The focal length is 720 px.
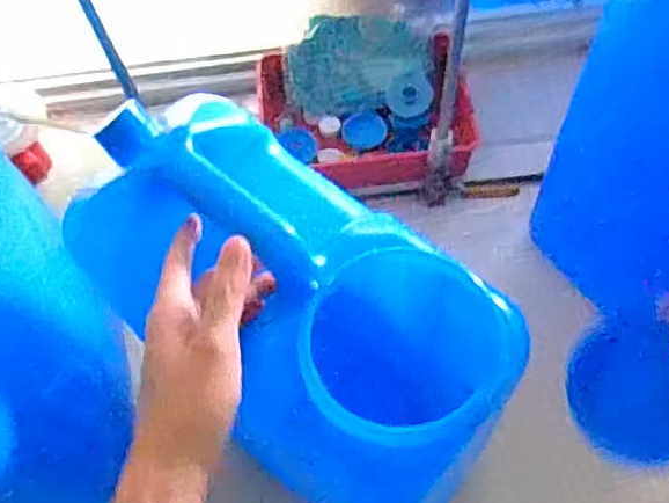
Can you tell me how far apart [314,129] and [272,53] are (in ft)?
0.355

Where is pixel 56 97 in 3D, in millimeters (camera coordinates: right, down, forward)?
(-353, -194, 929)

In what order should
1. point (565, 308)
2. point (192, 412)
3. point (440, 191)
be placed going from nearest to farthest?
1. point (192, 412)
2. point (565, 308)
3. point (440, 191)

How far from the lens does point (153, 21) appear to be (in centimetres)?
88.7

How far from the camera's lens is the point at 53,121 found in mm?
925

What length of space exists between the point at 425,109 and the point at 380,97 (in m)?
0.061

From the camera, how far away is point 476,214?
863 mm

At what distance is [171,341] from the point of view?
1.258ft

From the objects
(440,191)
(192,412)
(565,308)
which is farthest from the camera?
(440,191)

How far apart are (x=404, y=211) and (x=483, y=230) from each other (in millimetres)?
109

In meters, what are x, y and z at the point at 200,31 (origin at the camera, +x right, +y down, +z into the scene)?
(-0.165, -0.272, 0.907)

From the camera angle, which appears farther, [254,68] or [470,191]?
[254,68]

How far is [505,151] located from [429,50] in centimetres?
19.6

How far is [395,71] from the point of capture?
933 mm

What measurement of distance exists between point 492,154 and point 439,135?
0.271 m

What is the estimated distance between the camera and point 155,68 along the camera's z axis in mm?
926

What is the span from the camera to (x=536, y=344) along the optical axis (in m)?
0.798

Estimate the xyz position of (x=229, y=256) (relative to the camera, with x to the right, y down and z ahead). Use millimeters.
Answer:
(-57, 3, 394)

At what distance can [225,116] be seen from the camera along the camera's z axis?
49.9cm

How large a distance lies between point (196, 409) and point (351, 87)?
0.647 meters

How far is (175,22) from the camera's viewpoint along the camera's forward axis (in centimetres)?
89.5

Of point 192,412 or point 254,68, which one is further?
point 254,68
